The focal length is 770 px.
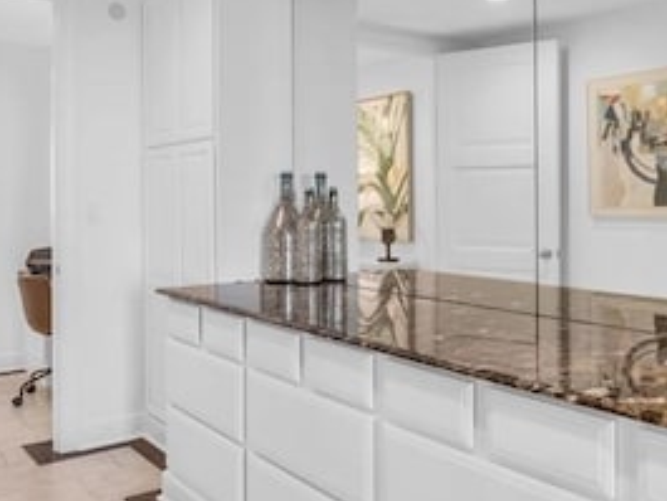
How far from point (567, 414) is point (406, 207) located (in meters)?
1.32

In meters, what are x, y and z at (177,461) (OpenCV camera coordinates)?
(-0.58, 0.80, 3.12)

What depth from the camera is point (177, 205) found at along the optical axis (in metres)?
3.72

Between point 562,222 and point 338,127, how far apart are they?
1.27 m

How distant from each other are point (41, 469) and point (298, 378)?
1.99 meters

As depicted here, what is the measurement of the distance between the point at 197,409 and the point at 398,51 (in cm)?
146

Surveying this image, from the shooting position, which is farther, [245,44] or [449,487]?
[245,44]

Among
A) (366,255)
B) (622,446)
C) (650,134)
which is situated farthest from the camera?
(366,255)

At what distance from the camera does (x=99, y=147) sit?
13.1 feet

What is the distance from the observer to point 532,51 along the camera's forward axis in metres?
2.05

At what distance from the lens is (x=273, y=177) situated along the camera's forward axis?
3488mm

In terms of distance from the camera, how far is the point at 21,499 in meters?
3.40

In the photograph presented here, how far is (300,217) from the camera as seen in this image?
3.19m

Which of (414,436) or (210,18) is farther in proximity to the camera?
(210,18)

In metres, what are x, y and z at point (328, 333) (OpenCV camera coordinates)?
(0.00, 0.21, 2.06)

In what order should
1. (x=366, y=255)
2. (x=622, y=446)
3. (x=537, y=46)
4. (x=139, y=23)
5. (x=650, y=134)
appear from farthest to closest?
(x=139, y=23)
(x=366, y=255)
(x=537, y=46)
(x=650, y=134)
(x=622, y=446)

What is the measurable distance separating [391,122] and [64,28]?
6.73ft

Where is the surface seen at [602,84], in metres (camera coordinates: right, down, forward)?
(0.65, -0.40, 1.78)

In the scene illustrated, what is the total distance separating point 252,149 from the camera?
343cm

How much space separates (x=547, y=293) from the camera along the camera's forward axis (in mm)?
2062

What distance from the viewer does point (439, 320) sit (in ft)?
6.91

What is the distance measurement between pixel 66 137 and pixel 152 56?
567mm
